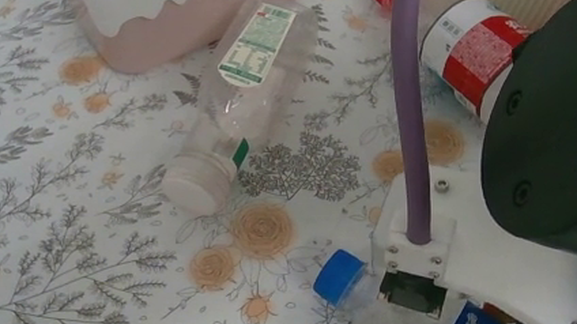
Counting objects from the left edge of the photo, would the red label at pixel (464, 42) be counted before the white cap at pixel (198, 184)?
Answer: no
Switching this landscape shot to portrait by rotating it 90 degrees to the left, is the red label at pixel (464, 42) above or below the white cap at pixel (198, 184)?
Answer: above
